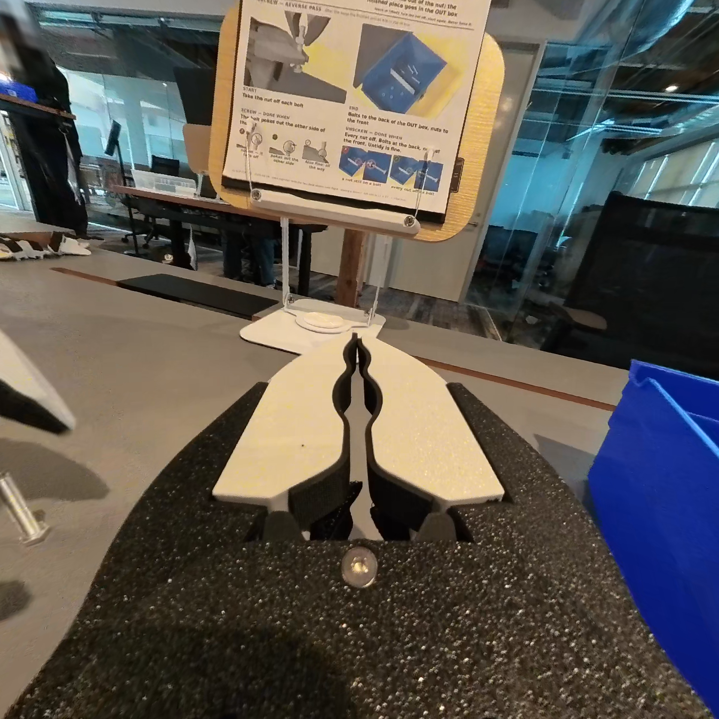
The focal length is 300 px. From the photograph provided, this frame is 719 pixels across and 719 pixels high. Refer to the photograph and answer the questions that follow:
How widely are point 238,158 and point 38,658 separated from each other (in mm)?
454

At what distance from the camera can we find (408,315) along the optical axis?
293.4cm

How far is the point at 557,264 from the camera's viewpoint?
321.0cm

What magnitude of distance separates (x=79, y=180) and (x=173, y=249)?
1.414 metres

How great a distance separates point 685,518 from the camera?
0.440 ft

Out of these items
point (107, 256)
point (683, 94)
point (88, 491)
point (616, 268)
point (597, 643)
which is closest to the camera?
point (597, 643)

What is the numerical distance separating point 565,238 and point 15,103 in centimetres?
478.1

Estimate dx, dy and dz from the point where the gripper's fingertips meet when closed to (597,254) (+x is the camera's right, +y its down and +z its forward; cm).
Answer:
(69.8, -29.7, 74.3)

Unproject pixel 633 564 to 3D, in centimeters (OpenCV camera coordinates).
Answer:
(15.0, 11.2, 16.5)

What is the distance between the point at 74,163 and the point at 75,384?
364.5cm

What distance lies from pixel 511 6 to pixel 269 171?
3.821m

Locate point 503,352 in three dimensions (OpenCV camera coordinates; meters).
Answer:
(0.235, -0.011, 0.493)

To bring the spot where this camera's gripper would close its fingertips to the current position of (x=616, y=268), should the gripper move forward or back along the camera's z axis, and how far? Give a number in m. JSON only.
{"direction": "forward", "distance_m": 0.733}

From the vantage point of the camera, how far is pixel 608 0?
233.4cm

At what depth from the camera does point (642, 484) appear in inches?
6.75

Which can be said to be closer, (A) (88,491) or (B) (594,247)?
(A) (88,491)

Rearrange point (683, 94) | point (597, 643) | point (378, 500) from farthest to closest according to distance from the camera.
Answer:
point (683, 94)
point (378, 500)
point (597, 643)

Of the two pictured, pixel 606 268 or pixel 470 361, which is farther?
pixel 606 268

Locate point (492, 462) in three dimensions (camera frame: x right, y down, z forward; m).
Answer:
(0.031, 0.024, 0.070)

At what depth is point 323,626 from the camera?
42 millimetres

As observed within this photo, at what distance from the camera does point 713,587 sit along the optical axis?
0.113 m

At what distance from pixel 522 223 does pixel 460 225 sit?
12.956 ft

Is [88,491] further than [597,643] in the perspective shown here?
Yes

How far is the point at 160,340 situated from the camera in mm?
352

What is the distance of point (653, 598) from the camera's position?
0.144 meters

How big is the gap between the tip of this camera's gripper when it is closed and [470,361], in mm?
338

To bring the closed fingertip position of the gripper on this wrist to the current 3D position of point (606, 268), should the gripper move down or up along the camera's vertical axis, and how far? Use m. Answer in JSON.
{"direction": "up", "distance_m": 0.256}
